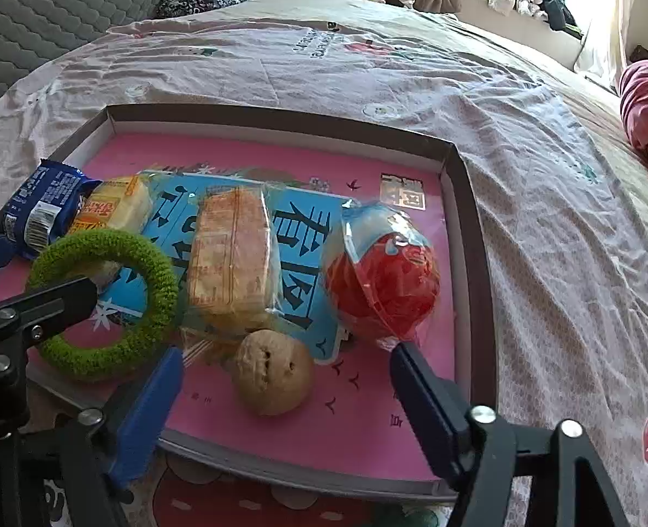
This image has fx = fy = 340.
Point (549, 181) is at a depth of 26.2 cm.
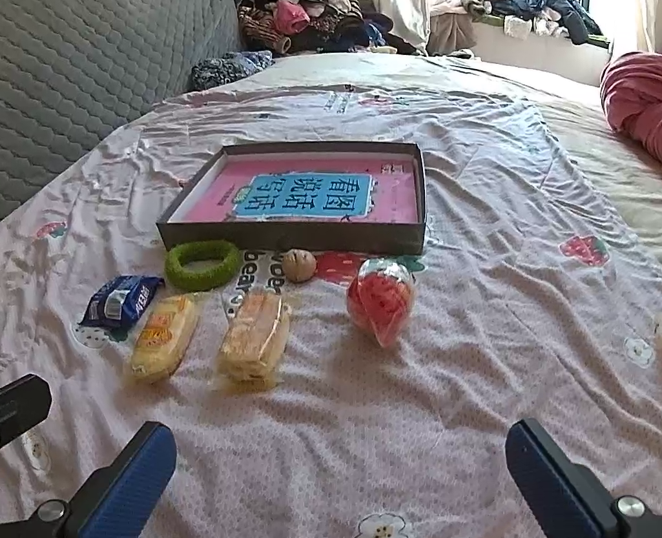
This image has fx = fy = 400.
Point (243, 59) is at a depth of 134.3 cm.
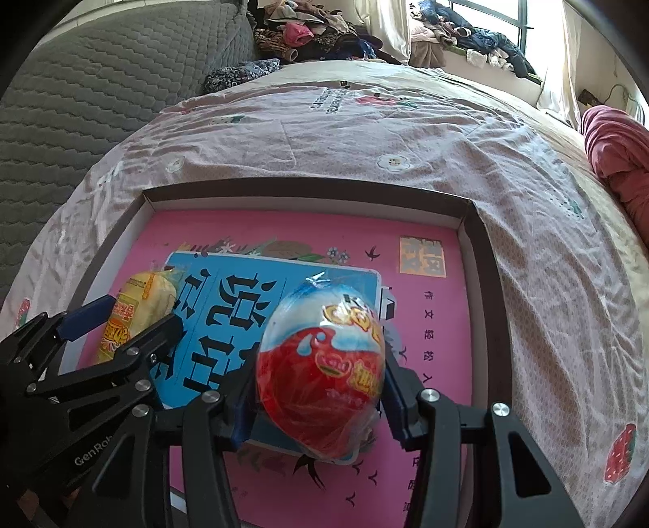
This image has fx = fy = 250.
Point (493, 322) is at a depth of 11.1 cm.
